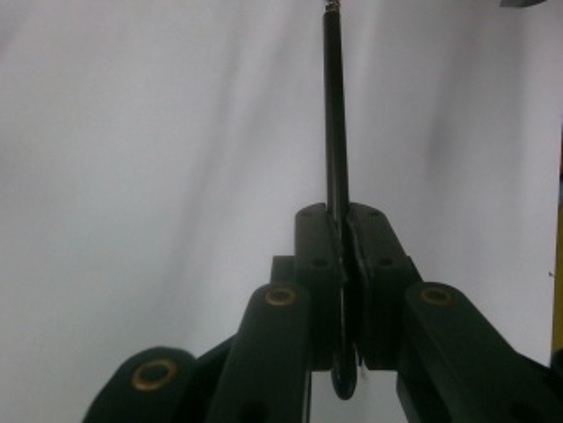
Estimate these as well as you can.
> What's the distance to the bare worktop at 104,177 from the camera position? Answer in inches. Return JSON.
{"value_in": 6.5}
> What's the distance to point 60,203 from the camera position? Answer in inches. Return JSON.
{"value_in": 6.2}
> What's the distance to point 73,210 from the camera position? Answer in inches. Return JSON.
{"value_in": 6.2}
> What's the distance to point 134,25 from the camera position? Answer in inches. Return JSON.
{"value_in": 7.5}
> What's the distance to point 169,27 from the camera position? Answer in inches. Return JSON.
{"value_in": 7.6}
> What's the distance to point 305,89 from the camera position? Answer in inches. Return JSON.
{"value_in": 7.6}
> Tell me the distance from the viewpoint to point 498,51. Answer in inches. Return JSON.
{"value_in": 8.7}
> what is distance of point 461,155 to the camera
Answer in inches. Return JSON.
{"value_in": 7.6}
